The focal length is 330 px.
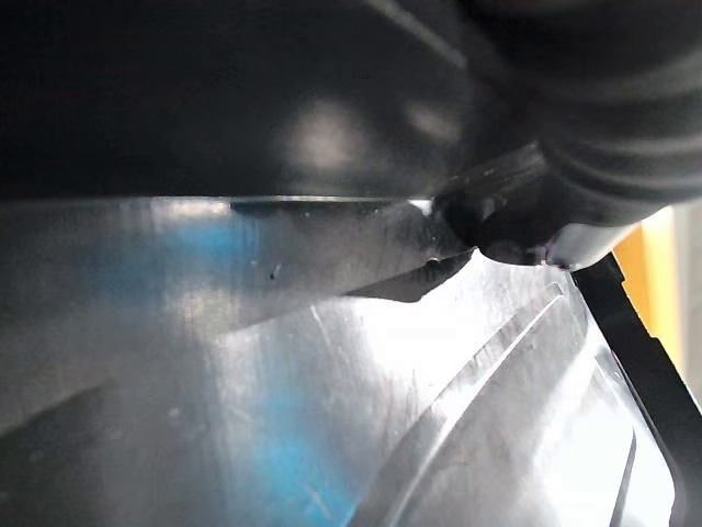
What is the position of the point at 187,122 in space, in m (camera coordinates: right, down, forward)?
(-0.032, -0.028, 0.061)

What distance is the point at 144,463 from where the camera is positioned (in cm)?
7.1

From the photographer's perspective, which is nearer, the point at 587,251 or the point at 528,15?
the point at 528,15

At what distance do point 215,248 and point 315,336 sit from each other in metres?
0.040

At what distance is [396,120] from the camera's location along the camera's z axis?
0.238ft

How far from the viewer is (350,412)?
106 millimetres

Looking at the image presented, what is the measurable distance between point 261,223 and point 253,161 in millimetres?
19

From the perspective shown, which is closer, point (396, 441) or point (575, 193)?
point (575, 193)

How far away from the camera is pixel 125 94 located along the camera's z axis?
5.0 cm

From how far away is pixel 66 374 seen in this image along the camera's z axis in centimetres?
6.4

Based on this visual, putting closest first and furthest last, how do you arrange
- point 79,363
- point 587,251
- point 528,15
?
point 528,15 < point 79,363 < point 587,251

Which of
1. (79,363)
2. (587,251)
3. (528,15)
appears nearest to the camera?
(528,15)

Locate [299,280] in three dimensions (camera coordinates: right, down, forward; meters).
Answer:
(-0.019, 0.002, 0.103)

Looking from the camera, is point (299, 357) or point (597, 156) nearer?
point (597, 156)

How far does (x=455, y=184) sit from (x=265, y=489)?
0.101m

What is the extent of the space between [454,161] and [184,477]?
0.104 metres

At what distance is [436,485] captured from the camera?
0.120 metres

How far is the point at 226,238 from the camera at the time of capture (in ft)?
0.288

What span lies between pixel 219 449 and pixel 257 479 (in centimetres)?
1.2

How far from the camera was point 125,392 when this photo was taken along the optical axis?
0.073 m

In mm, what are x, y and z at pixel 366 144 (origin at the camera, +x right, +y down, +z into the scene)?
(2, -32, 81)

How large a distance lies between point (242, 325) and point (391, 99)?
0.071m

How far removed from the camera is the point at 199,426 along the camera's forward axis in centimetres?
8.0
